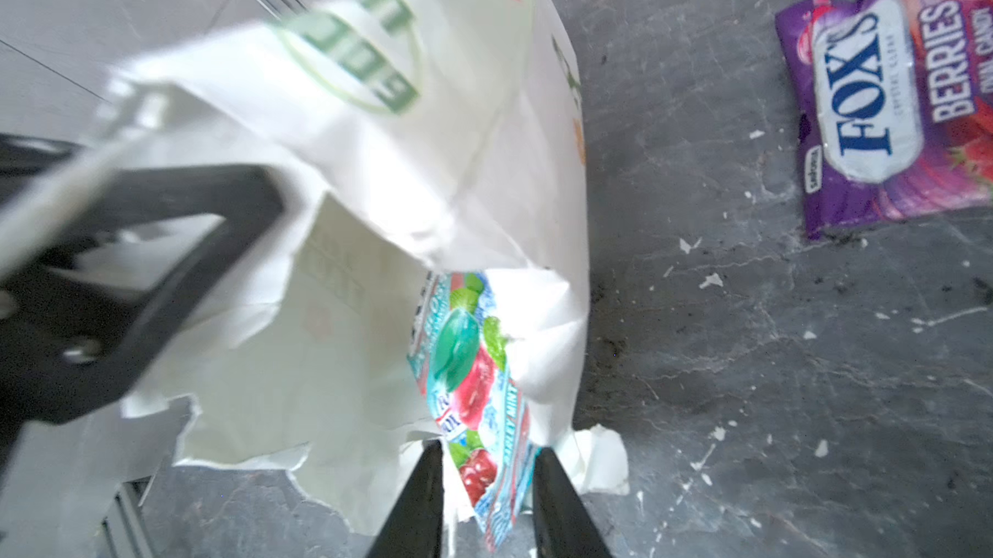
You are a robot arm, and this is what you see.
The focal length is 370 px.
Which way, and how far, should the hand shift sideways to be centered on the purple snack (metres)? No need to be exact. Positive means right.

+0.20

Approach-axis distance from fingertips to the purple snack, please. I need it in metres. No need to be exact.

0.12

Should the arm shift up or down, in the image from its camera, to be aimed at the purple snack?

up

